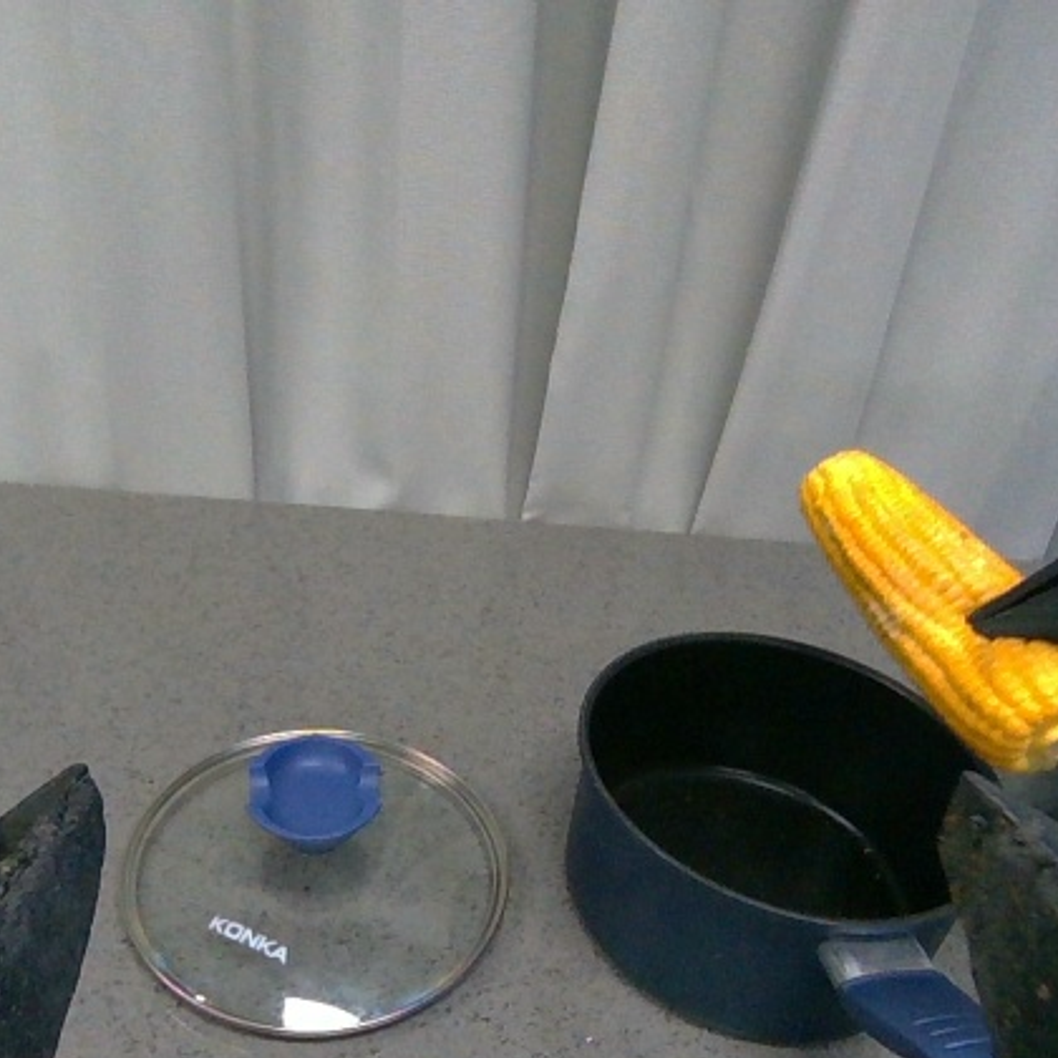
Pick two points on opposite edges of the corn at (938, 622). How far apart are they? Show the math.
True span ≈ 4.4 cm
Opposite edges: (900, 660), (1003, 560)
Apparent span = √((1003 − 900)² + (660 − 560)²) = 144 px
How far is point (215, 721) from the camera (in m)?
0.534
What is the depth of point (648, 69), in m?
0.559
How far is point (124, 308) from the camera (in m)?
0.661
